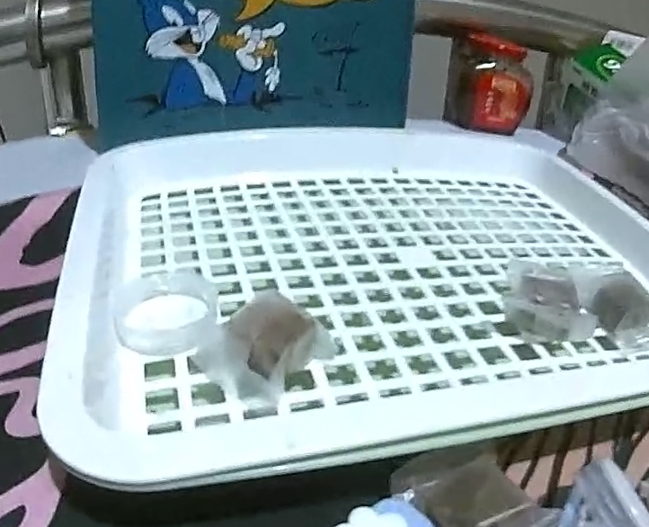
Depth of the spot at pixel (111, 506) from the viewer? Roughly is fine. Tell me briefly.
Along the camera's viewing axis, the spot at pixel (111, 506) is 6 in out.
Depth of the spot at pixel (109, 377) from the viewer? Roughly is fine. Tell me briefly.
Along the camera's viewing axis, the spot at pixel (109, 377) is 7 in out.
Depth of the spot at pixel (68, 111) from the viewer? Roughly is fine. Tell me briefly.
Along the camera's viewing axis, the spot at pixel (68, 111) is 19 in out.
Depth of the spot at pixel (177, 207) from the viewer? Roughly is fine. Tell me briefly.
Along the camera's viewing axis, the spot at pixel (177, 207) is 12 in out.
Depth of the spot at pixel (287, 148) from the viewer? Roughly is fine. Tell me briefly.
Along the camera's viewing axis, the spot at pixel (287, 148) is 14 in out.
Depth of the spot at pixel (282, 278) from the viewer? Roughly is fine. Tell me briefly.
Along the camera's viewing axis, the spot at pixel (282, 278) is 10 in out.
